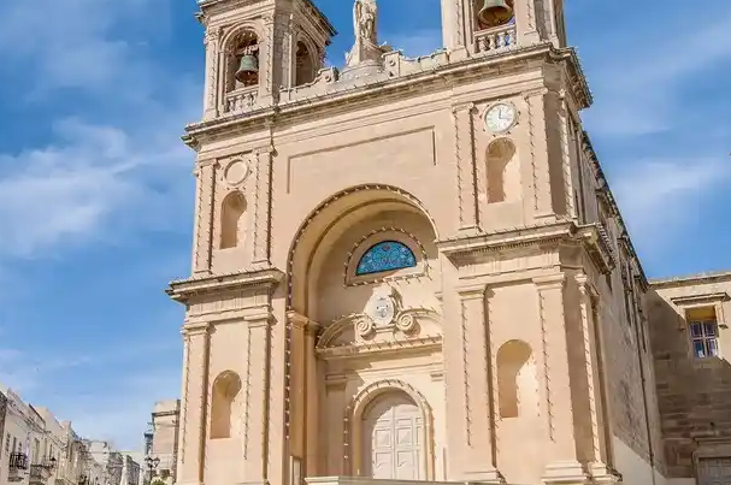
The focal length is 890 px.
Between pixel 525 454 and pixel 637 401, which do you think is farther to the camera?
pixel 637 401

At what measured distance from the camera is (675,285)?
2692 centimetres

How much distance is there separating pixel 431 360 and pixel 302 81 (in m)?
9.06

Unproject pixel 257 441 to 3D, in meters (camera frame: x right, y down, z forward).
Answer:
(-2.29, 4.20, 18.63)

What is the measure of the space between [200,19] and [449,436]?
13432mm

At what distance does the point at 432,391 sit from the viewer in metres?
19.1

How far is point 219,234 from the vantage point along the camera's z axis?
2132cm

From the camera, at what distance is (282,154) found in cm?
2136

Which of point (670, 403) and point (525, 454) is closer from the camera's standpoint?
point (525, 454)

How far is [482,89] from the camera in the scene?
19483 mm

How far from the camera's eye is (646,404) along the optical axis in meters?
23.1

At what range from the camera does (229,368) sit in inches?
776

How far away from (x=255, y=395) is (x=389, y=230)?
16.3 ft

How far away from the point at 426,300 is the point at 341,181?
3372 millimetres

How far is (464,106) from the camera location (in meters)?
19.5

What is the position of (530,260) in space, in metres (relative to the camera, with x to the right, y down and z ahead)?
(3.27, 0.36, 17.54)

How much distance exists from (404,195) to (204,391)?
625cm

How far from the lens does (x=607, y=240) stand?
21460 mm

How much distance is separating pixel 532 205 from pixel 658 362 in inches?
420

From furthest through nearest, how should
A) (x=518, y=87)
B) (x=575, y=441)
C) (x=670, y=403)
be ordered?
(x=670, y=403)
(x=518, y=87)
(x=575, y=441)

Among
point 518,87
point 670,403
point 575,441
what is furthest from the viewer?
point 670,403

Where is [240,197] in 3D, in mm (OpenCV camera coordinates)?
(-3062, -1089, 21681)

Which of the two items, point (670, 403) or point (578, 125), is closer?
point (578, 125)
